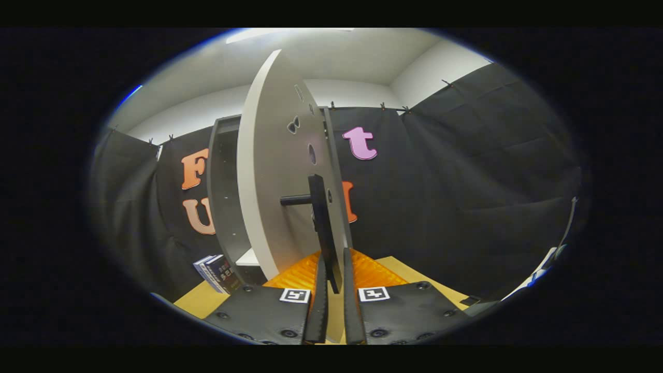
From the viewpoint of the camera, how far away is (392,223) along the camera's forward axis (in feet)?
3.316

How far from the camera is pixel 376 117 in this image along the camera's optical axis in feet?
3.440

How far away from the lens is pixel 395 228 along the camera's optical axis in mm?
1011

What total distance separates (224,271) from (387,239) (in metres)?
0.951

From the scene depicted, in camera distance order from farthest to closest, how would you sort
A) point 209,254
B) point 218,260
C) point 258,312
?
point 209,254
point 218,260
point 258,312

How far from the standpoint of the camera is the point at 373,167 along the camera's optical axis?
1.015 m

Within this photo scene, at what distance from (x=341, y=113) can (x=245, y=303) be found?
116.9cm

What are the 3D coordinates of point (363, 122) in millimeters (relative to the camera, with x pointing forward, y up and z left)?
(1032, 542, -190)

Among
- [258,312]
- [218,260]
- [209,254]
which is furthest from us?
[209,254]

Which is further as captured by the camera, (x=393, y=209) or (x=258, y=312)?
(x=393, y=209)

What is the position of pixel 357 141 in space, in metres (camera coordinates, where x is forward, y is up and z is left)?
(1.007, 0.368, -0.139)

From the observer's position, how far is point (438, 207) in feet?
3.104

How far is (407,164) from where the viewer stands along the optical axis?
105.4 centimetres

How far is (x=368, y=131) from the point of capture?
1.029 meters

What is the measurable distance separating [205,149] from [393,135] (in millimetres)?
1341

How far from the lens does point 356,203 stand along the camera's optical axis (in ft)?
3.231

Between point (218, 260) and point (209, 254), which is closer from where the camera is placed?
point (218, 260)

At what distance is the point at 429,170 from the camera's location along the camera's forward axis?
39.51 inches

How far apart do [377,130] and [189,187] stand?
4.523ft

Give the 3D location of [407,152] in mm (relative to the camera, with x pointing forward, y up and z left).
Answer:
(1062, 325, -499)

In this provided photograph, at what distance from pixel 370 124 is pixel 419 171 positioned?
50.0cm

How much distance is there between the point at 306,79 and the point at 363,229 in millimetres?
1965
